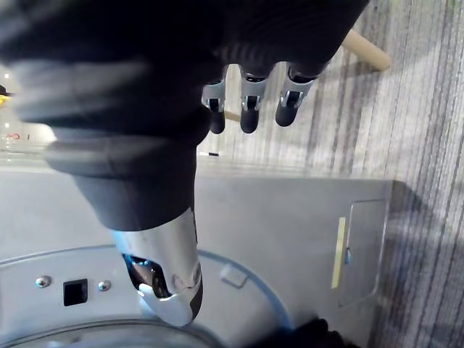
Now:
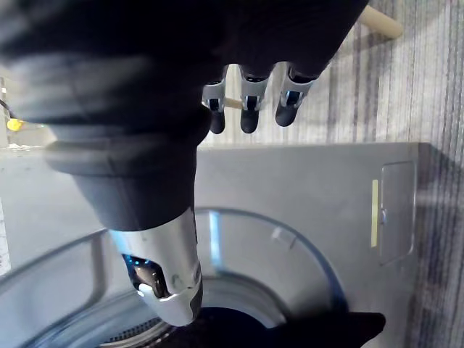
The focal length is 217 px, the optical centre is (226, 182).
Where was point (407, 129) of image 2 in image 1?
[384, 164]
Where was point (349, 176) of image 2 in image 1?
[314, 212]
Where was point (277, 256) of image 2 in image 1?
[222, 297]
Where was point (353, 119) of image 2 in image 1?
[332, 146]
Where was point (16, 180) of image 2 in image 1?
out of view
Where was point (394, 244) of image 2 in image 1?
[356, 285]
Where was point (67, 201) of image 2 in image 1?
out of view
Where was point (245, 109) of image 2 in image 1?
on the gripper
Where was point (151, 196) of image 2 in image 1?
on the gripper
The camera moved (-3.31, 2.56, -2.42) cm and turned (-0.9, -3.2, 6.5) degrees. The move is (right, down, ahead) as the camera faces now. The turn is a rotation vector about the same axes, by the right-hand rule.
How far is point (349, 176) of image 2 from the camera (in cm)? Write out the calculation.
In image 1: (314, 212)
Lens distortion: small
With the camera's turn undone = (314, 212) rotated by (0.9, 3.2, -6.5) degrees = (331, 198)
Parallax in y = 198 − 176 = 22 px
Pixels from centre = 198 − 182 = 16 px
Depth = (focal length × move down − pixels from centre × move ahead) / parallax = (217 × 2.56 − 16 × (-2.42)) / 22 = (555.52 − (-38.72)) / 22 = 594.24 / 22 = 27.0 cm
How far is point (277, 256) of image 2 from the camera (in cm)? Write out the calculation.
In image 1: (222, 297)
Lens distortion: small
With the camera's turn undone = (222, 297) rotated by (0.9, 3.2, -6.5) degrees = (247, 292)
Parallax in y = 292 − 256 = 36 px
Pixels from centre = 292 − 182 = 110 px
Depth = (focal length × move down − pixels from centre × move ahead) / parallax = (217 × 2.56 − 110 × (-2.42)) / 36 = (555.52 − (-266.2)) / 36 = 821.72 / 36 = 22.8 cm
